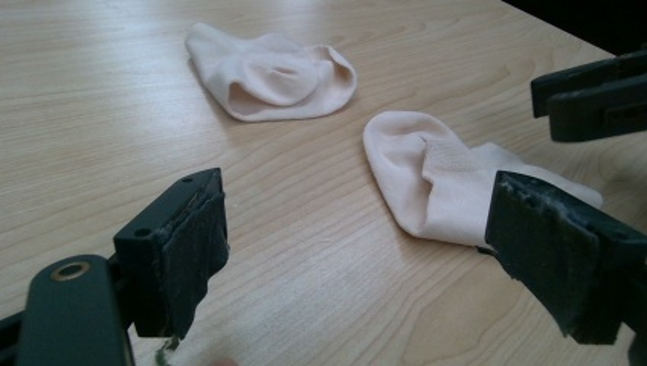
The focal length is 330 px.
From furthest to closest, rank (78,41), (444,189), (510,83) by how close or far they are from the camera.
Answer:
(510,83) → (78,41) → (444,189)

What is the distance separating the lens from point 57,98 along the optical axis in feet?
0.60

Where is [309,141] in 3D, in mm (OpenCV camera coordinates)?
(-9, -25, 196)

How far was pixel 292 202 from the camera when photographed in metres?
0.16

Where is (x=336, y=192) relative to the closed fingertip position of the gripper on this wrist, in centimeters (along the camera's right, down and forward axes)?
(-0.3, -0.2, 5.9)

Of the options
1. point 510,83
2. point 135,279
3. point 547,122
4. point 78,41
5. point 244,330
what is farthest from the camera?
point 510,83

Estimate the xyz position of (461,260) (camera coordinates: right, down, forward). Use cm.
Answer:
(6.6, 3.7, 15.8)

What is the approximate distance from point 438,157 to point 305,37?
174 millimetres

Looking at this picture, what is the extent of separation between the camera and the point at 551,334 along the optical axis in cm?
14.0

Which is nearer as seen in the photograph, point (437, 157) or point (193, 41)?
point (437, 157)

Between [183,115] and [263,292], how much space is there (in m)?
0.12

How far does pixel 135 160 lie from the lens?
163 millimetres

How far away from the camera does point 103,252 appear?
0.424ft

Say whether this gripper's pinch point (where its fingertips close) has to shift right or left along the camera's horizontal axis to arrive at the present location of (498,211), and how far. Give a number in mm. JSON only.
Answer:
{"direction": "right", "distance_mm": 40}

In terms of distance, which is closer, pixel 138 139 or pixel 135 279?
pixel 135 279

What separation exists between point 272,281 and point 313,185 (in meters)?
0.06

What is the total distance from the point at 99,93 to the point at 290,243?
14.6cm

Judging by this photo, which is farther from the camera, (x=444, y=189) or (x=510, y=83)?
(x=510, y=83)

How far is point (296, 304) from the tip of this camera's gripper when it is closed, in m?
0.05

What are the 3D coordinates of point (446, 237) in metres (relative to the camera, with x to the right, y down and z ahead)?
(0.058, 0.025, 0.156)

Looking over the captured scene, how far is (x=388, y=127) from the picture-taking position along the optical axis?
0.21 metres

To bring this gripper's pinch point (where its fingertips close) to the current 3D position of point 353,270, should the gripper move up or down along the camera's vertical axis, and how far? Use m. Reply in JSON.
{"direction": "down", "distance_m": 0.031}

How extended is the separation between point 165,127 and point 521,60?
0.35 metres

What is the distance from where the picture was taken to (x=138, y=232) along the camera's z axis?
65mm

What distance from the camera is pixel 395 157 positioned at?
0.19 meters

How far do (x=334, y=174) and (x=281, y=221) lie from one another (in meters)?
0.04

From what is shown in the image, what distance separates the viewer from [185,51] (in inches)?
9.38
